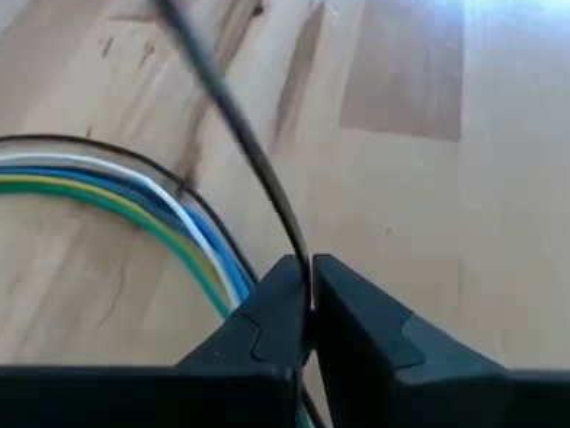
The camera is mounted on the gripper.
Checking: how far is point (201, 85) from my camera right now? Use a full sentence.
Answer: Point (201, 85) appears at a camera distance of 20.7 cm.
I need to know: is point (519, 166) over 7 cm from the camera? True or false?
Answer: true
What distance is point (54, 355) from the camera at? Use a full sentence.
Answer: The picture puts point (54, 355) at a depth of 14.9 cm.
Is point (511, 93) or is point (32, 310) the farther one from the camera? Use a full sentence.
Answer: Of point (511, 93) and point (32, 310), the more distant from the viewpoint is point (511, 93).
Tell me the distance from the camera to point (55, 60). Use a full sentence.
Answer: The camera sees point (55, 60) at a depth of 22.3 cm.
